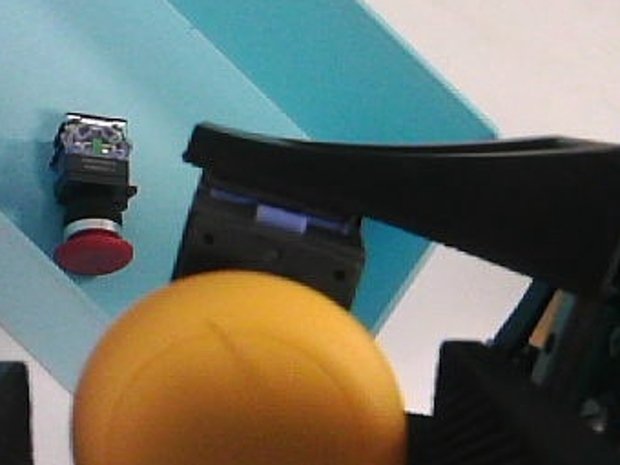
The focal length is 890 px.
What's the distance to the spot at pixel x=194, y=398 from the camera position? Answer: 0.096 meters, roughly.
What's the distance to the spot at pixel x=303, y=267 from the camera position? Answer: 0.141 meters, roughly.
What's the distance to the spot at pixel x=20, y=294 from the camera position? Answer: 0.380 meters, roughly.
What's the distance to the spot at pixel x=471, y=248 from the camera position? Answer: 0.148 meters, roughly.
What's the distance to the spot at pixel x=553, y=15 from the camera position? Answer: 0.740 meters, roughly.
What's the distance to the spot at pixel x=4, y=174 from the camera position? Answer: 0.448 meters, roughly.
